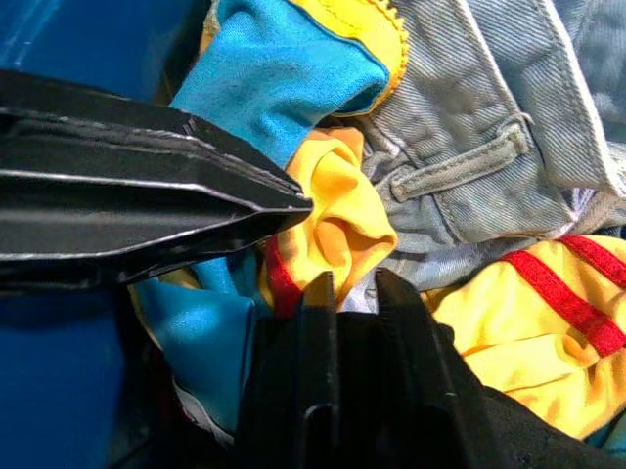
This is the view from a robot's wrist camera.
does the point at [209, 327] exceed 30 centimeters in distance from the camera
No
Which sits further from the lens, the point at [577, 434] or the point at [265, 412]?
Farther: the point at [577, 434]
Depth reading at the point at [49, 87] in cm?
Maybe 6.3 centimeters.
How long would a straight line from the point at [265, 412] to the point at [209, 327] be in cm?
Around 5.5 centimeters.
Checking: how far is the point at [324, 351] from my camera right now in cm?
Close to 7.5 centimeters.
